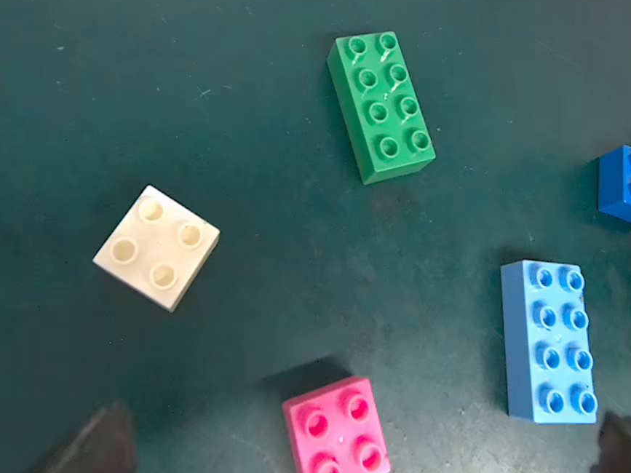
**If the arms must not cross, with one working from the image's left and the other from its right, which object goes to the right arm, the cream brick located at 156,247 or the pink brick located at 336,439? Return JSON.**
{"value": "the pink brick"}

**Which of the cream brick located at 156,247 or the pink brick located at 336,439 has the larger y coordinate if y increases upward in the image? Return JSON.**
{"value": "the cream brick"}

